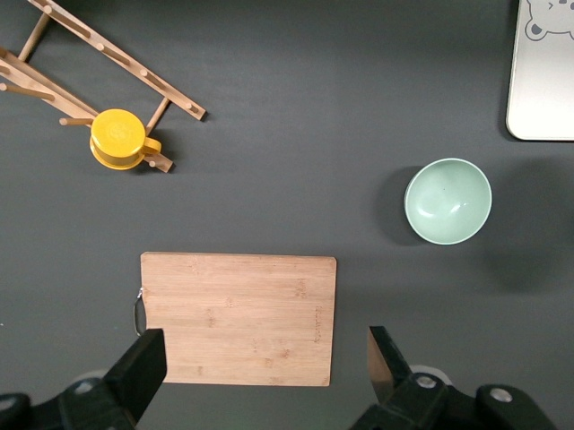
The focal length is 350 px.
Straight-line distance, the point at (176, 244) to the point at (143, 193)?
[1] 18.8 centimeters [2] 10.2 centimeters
[2] 10.2 centimeters
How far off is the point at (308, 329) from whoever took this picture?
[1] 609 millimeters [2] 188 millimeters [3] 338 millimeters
[1] 609 millimeters
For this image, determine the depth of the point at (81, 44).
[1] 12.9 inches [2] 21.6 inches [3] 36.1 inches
[2] 21.6 inches
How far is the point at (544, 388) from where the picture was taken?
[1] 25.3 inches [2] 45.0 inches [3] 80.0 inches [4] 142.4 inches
[1] 25.3 inches
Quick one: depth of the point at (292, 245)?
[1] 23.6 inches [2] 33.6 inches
[1] 23.6 inches
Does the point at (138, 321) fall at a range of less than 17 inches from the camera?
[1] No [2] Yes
[1] No
